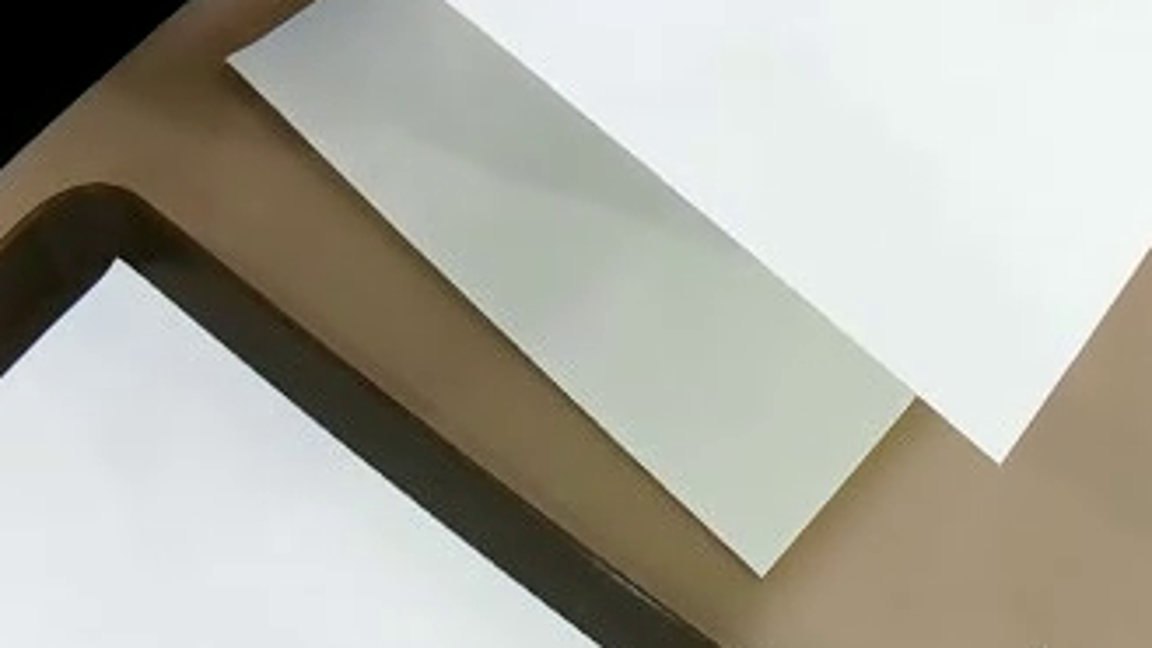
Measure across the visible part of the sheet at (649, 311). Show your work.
True span ≈ 28.9 cm
Edge pixels: (313, 4), (837, 484)
Apparent span = √((837 - 313)² + (484 - 4)²) = 711 px
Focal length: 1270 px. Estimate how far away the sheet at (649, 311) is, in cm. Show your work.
Depth = focal length · true span / apparent span = 1270 · 28.9 / 711 = 51.6 cm
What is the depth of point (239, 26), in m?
0.500
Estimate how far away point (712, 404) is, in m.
0.478
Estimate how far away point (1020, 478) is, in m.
0.497
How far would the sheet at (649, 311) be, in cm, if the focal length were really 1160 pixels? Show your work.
Depth = focal length · true span / apparent span = 1160 · 28.9 / 711 = 47.2 cm
